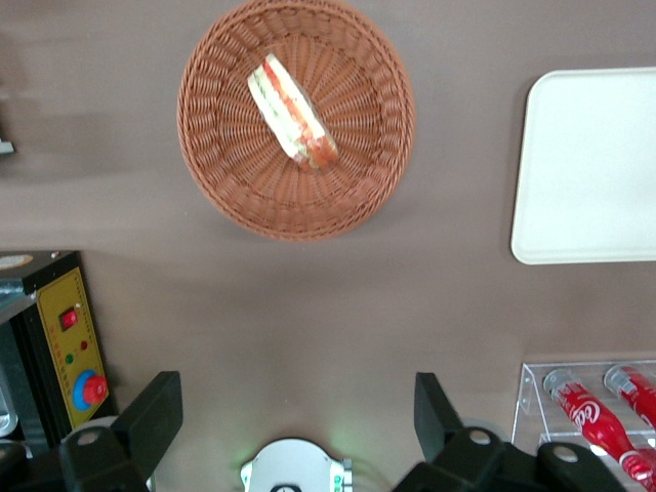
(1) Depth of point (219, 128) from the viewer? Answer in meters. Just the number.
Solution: 0.534
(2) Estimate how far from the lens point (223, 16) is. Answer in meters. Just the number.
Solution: 0.451
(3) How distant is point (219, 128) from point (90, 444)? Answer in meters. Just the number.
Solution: 0.490
